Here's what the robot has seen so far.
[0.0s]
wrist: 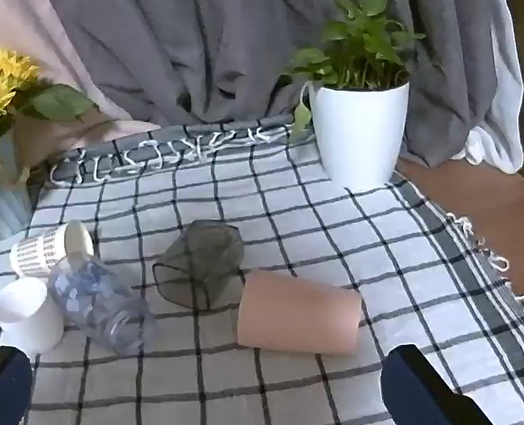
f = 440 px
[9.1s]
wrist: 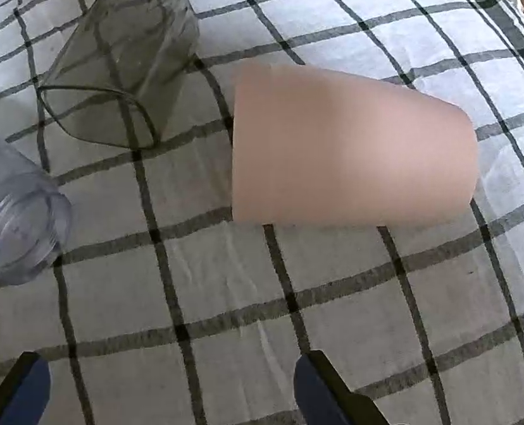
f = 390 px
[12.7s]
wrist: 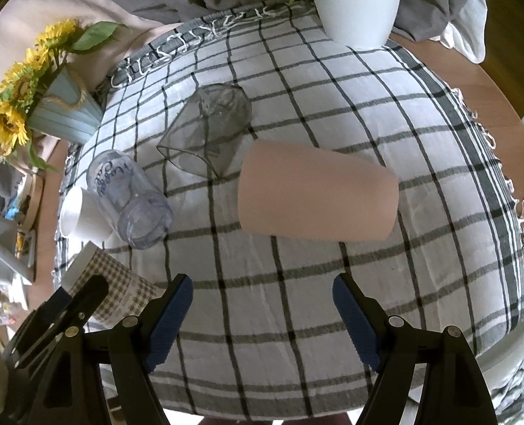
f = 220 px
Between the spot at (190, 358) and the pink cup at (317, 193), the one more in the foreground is the pink cup at (317, 193).
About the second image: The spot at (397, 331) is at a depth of 177 mm.
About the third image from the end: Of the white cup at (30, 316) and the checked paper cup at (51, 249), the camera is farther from the checked paper cup.
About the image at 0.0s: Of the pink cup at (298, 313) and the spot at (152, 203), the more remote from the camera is the spot at (152, 203).
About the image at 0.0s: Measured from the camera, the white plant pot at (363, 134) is 554 mm away.
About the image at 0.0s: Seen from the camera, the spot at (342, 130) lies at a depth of 556 mm.
